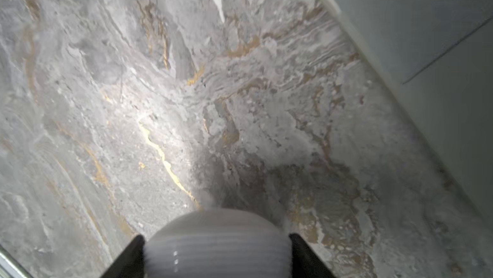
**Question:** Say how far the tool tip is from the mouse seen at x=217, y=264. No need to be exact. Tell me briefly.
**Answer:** Around 1 inch to the mouse seen at x=217, y=264.

